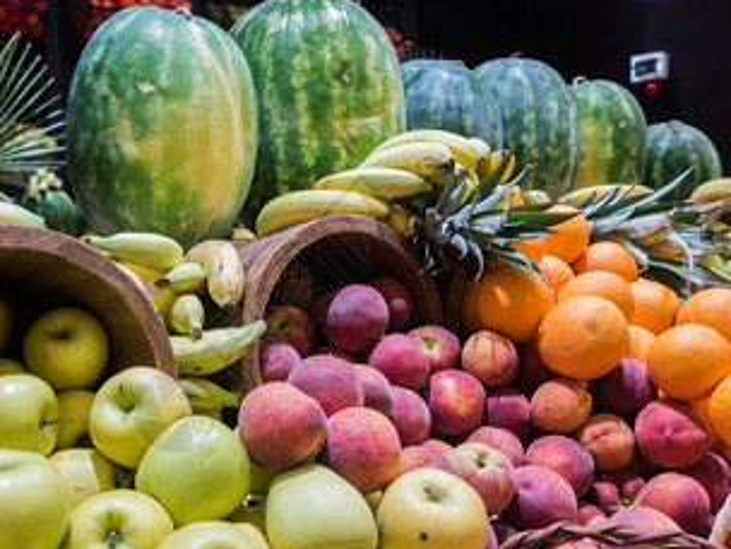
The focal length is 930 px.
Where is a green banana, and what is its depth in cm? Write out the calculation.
Pixel: (215, 347)
Edge pixels: (176, 359), (265, 328)
Size in pixels = √((265 - 176)² + (359 - 328)²) = 94 px
Actual size ≈ 8.5 cm
Distance from the camera = focal length × actual size / size in pixels = 930 × 8.5 / 94 = 84.1 cm
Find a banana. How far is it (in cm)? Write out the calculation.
Pixel: (313, 208)
Edge pixels: (258, 215), (381, 201)
Size in pixels = √((381 - 258)² + (215 - 201)²) = 124 px
Actual size ≈ 13.1 cm
Distance from the camera = focal length × actual size / size in pixels = 930 × 13.1 / 124 = 98.2 cm
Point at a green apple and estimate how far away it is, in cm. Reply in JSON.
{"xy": [1, 511], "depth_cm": 60.4}
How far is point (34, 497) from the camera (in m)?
0.618
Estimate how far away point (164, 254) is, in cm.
88.8
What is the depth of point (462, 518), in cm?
71.6
